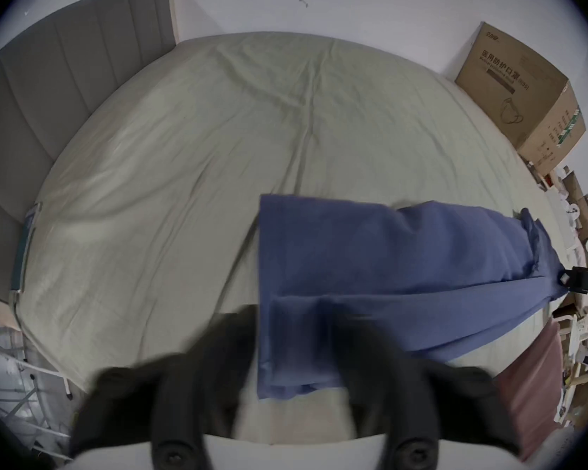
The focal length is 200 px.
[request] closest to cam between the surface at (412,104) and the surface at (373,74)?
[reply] The surface at (412,104)
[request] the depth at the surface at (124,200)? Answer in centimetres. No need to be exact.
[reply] 18 cm
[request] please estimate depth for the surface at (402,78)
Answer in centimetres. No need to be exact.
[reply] 42 cm
